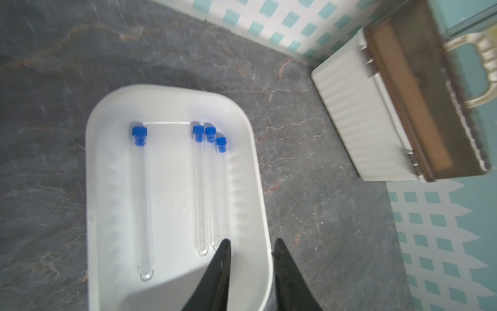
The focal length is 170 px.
Robot, is the white tray near column 172, row 102 under 0.4 metres from your finger tips? Answer yes or no.

yes

